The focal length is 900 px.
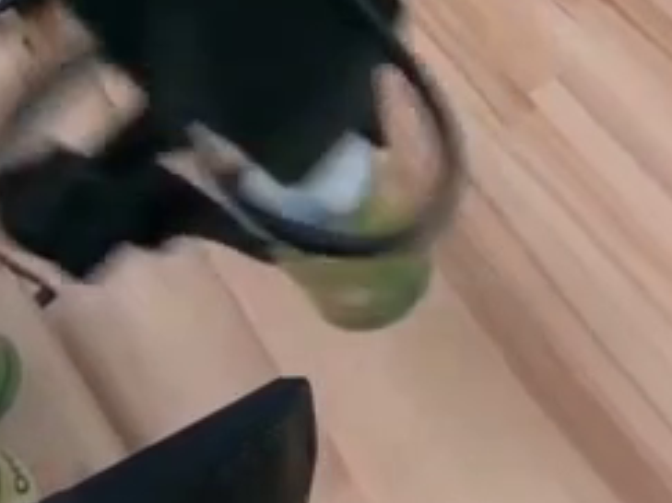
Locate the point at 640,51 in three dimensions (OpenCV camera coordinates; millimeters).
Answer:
(207, -138, 586)

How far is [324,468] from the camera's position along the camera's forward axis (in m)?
0.531

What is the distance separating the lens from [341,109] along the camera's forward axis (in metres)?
0.282

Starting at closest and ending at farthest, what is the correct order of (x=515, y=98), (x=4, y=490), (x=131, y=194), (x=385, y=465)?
(x=131, y=194)
(x=4, y=490)
(x=385, y=465)
(x=515, y=98)

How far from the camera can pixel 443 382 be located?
0.531 meters

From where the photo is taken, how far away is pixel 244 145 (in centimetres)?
26.9

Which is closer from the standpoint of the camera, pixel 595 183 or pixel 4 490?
pixel 4 490

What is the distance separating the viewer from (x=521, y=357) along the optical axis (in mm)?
522

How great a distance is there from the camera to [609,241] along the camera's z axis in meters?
0.535

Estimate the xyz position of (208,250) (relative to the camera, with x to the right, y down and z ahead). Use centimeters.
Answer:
(-7.8, -0.1, 61.9)

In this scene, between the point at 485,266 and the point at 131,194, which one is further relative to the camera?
the point at 485,266

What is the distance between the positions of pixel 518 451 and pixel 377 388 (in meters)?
0.094

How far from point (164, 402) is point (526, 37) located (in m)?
0.339

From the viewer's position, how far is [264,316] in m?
0.586

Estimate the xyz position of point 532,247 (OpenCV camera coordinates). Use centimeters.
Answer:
(12.3, -0.3, 55.0)

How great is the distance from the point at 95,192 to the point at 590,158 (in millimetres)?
337

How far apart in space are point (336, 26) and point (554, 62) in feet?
1.236

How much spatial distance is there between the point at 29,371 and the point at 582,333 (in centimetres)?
32.1

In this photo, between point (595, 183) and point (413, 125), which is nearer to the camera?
point (595, 183)

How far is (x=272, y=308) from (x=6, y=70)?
308 mm

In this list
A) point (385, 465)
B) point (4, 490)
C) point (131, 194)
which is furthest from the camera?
point (385, 465)

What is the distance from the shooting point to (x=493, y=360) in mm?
527

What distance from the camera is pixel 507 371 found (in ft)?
1.712
